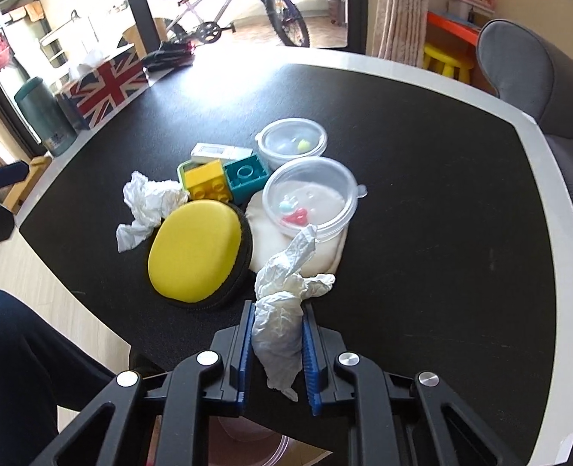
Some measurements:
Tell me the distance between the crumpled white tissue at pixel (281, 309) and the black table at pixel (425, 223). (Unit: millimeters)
149 mm.

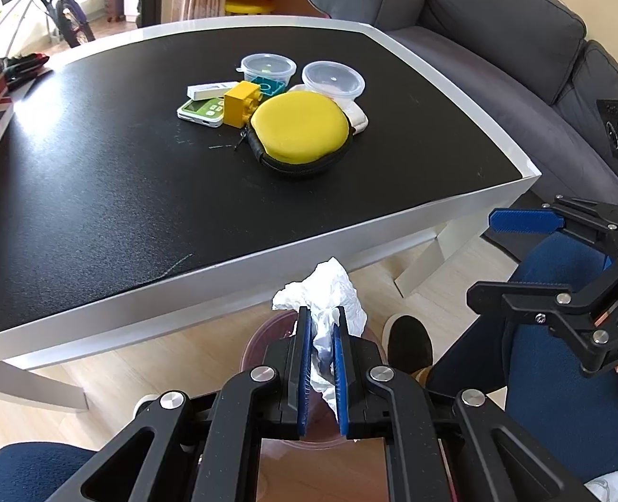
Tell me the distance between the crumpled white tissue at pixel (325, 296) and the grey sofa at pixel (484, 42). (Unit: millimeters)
1211 mm.

